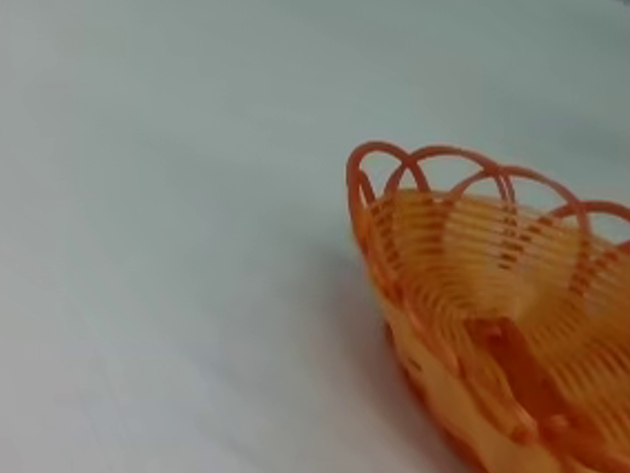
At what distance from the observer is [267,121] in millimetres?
516

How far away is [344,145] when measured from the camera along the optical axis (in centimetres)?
51.4

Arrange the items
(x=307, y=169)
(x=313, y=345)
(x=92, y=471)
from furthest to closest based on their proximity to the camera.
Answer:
(x=307, y=169) → (x=313, y=345) → (x=92, y=471)

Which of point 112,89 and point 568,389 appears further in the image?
point 112,89

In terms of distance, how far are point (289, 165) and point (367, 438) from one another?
157 millimetres

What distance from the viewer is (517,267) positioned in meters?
0.41

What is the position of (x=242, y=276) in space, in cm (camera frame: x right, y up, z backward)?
(-2.2, -1.2, -40.8)

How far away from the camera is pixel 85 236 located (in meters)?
0.40

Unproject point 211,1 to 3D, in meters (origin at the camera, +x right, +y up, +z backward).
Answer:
(-0.048, 0.109, -0.623)

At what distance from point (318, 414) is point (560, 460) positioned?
0.07 metres

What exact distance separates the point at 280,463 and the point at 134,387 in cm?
4.3

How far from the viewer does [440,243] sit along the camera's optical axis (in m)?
0.41

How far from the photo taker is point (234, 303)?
39.2cm

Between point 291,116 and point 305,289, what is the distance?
13.3 cm

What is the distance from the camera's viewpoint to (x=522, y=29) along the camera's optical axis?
0.71 metres

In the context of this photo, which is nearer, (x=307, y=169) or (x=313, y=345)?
(x=313, y=345)

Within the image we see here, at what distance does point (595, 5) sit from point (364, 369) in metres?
0.47

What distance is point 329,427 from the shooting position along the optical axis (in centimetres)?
35.1

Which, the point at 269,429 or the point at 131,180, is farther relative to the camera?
the point at 131,180

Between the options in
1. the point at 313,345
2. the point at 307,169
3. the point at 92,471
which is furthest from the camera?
the point at 307,169

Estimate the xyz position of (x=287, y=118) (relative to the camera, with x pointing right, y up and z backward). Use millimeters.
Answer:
(-11, 46, -524)

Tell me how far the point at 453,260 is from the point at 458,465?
7.7cm

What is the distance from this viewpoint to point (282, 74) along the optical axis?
0.56 metres
